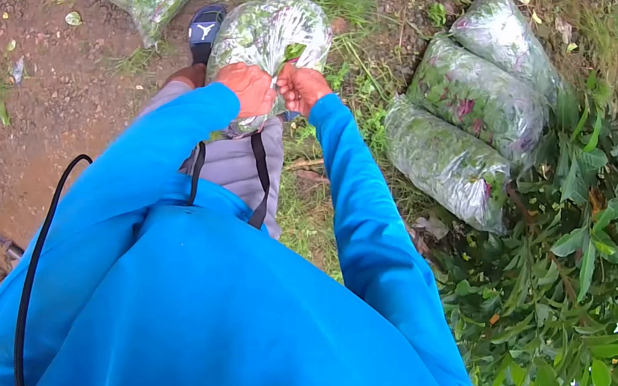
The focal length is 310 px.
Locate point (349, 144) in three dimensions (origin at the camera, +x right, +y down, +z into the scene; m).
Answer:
(0.060, -0.070, 0.442)

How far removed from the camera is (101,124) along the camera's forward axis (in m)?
1.028

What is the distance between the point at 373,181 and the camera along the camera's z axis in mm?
419

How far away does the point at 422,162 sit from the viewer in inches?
44.22

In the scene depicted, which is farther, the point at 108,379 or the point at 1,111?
the point at 1,111

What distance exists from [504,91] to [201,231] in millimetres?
1084

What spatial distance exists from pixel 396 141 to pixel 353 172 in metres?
0.858

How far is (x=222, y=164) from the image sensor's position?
21.25 inches

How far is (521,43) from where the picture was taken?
2.841 feet

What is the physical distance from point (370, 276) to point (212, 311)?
0.227m

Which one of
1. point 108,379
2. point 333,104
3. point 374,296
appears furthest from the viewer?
point 333,104

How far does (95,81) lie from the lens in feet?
3.024

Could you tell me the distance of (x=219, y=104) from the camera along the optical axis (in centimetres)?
40.5

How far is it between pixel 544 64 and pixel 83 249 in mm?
1535

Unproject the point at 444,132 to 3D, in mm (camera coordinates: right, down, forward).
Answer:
(520, -225, 1073)

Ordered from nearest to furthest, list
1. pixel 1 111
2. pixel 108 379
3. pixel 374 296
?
pixel 108 379 → pixel 374 296 → pixel 1 111

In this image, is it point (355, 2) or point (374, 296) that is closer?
point (374, 296)

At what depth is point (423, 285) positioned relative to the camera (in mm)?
320

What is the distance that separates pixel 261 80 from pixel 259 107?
4.6 cm

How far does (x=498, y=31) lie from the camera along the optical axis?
34.08 inches

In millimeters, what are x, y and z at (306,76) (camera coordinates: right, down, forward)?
(-2, -186, 467)

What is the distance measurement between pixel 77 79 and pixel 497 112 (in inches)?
61.65
